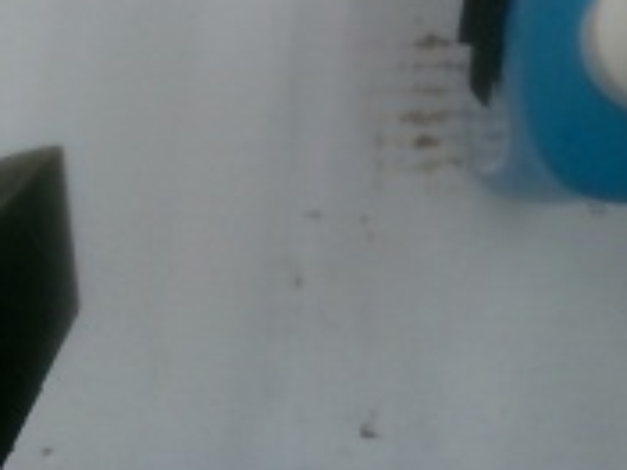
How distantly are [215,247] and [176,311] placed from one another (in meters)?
0.04

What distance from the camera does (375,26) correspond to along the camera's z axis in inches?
13.75

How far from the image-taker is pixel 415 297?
358mm

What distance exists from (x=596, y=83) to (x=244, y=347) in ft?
0.76

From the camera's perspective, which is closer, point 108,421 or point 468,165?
point 468,165

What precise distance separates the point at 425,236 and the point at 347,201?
1.53 inches

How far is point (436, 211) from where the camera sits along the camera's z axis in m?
0.35

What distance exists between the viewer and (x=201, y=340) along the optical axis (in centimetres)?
36.8

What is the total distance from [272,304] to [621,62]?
0.23 m

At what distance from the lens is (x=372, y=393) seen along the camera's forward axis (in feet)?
1.19

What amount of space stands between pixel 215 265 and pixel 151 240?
0.03 m

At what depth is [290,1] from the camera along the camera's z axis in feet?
1.15

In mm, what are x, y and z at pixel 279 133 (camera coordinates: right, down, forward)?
(-16, -47, 357)

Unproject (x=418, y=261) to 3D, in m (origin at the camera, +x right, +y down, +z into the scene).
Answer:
(0.047, 0.011, 0.356)

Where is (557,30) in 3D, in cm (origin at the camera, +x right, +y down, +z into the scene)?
(5.8, -4.9, 18.2)

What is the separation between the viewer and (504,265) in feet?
1.16

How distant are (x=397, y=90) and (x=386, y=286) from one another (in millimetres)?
90

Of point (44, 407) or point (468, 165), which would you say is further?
point (44, 407)

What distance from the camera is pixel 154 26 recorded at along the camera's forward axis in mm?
357

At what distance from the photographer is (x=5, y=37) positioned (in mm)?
364
